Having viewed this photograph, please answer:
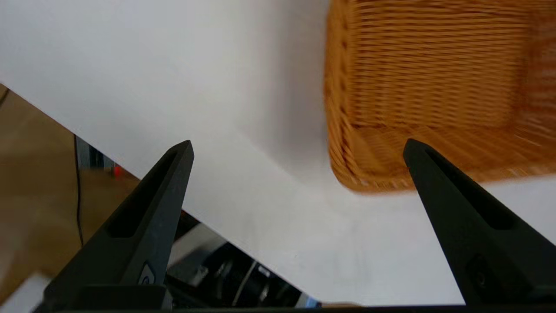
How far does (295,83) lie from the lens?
0.833ft

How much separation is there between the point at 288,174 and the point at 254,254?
8.6 cm

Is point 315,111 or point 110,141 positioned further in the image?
point 315,111

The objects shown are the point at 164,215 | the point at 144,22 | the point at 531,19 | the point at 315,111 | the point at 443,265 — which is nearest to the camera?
the point at 164,215

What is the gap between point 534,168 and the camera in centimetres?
25.8

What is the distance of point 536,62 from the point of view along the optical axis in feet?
0.97

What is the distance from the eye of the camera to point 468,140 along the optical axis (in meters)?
0.29

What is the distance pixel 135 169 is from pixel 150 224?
0.17 m

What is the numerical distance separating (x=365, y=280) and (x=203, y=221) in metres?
0.20

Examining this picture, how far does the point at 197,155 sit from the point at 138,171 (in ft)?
0.16

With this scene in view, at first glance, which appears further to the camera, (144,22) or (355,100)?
(355,100)

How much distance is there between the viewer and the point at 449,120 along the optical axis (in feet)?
0.97

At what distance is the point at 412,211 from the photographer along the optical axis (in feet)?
1.05

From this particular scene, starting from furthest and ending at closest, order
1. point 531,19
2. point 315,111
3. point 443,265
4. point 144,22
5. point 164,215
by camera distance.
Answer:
point 443,265 > point 531,19 > point 315,111 > point 144,22 > point 164,215

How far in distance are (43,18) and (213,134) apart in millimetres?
142

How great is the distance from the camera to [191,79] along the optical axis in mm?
229

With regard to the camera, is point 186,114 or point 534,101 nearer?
point 186,114

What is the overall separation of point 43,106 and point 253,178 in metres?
0.17

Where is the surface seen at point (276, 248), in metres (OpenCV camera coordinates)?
(-0.005, 0.087, 0.280)

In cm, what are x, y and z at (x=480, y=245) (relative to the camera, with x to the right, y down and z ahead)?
(5.5, 2.4, 7.7)

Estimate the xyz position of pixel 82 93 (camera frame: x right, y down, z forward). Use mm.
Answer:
(-152, -51, 211)

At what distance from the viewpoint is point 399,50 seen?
0.884 ft

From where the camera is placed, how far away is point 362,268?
31.4 cm
